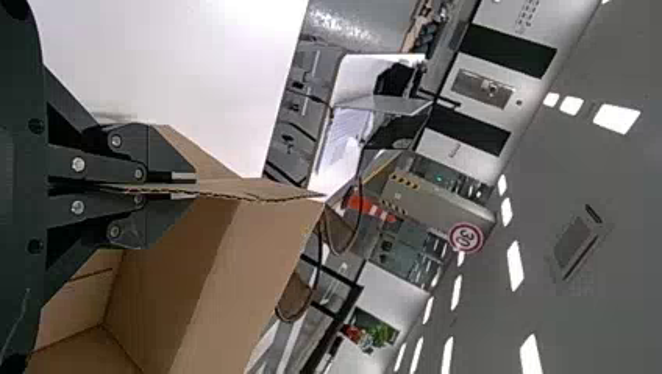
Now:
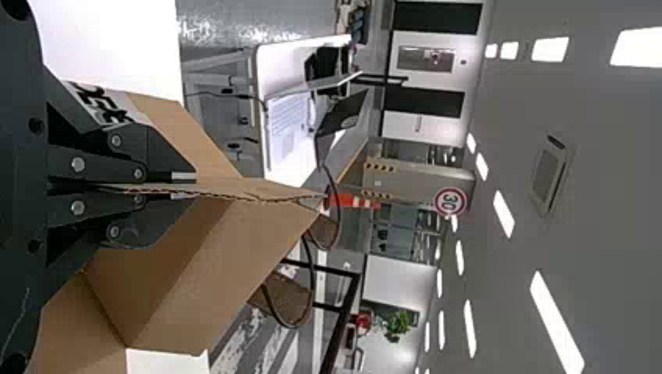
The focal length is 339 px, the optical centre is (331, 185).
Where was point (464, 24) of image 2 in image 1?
[532, 65]
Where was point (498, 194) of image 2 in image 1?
[515, 244]
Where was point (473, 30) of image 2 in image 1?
[540, 74]
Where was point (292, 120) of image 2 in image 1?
[350, 130]
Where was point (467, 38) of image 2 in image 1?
[531, 80]
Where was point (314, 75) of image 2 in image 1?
[382, 90]
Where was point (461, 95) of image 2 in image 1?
[506, 134]
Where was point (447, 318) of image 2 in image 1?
[425, 347]
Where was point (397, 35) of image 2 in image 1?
[461, 57]
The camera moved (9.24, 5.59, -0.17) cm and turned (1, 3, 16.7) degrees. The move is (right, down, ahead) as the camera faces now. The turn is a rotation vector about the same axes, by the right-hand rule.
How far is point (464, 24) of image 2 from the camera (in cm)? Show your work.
Same point in image 1: (532, 65)
Lens distortion: small
With the camera's turn undone = (532, 65) rotated by (-1, -3, -16.7) degrees = (467, 26)
Parallax in x = 467 − 464 = 3 px, too small to triangulate
Estimated depth ≈ 831.3 cm
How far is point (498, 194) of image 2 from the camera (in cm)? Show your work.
Same point in image 1: (515, 244)
Lens distortion: small
With the camera's turn undone = (515, 244) rotated by (-1, -3, -16.7) degrees = (503, 197)
Parallax in x = 503 − 498 = 5 px, too small to triangulate
Estimated depth ≈ 559.3 cm
